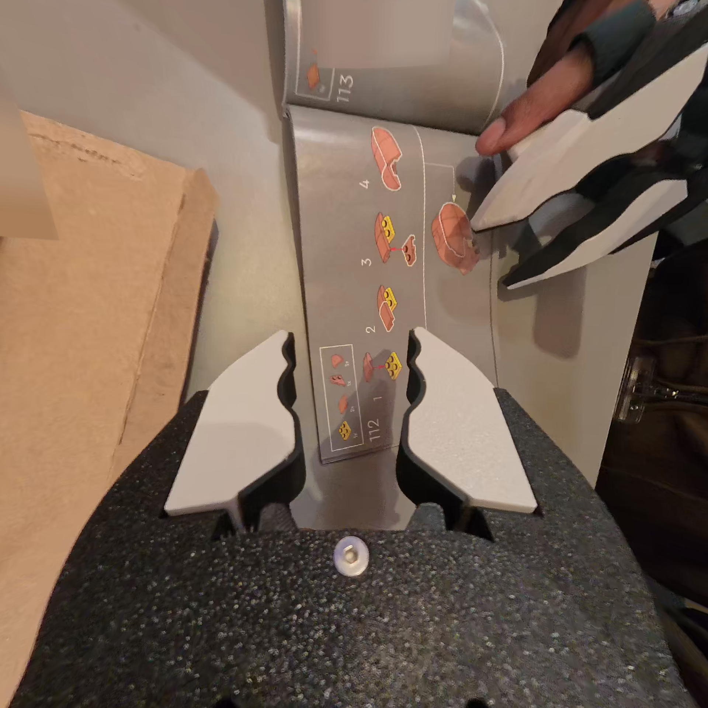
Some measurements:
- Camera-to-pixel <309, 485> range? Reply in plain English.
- From the viewpoint of this photo, pixel <309, 485> is 154mm away.
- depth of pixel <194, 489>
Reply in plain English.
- The range from the camera to pixel <194, 489> is 64mm.
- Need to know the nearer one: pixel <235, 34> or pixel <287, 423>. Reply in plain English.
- Of pixel <235, 34> and pixel <287, 423>, the shallower in depth is pixel <287, 423>.
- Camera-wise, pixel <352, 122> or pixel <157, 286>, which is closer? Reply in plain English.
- Depth-wise, of pixel <352, 122> and pixel <157, 286>, the nearer is pixel <157, 286>.
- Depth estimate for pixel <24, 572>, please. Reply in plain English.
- Pixel <24, 572> is at a depth of 113mm.
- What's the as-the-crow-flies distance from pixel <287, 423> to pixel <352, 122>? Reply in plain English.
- Pixel <287, 423> and pixel <352, 122> sit about 158mm from each other.
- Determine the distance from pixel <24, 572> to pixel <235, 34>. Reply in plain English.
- Pixel <235, 34> lies at a distance from pixel <24, 572> of about 257mm.
